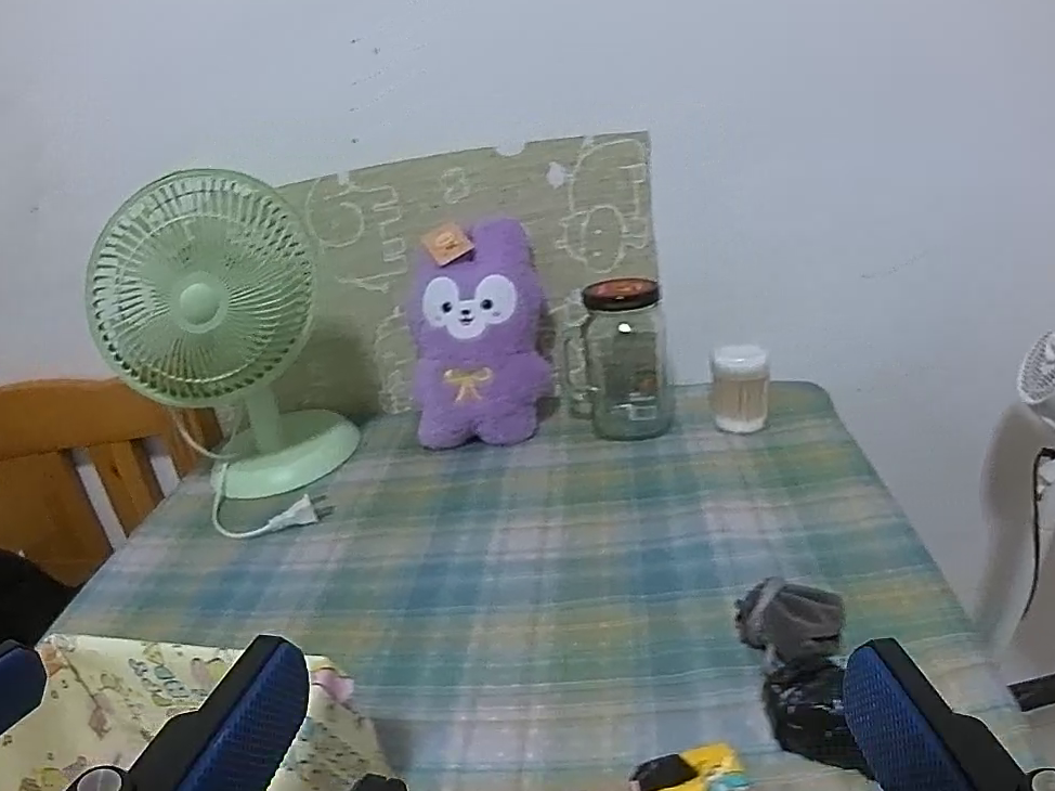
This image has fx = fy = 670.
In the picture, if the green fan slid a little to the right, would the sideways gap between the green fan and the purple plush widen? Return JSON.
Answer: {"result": "no"}
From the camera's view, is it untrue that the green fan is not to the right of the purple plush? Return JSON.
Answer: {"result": "no"}
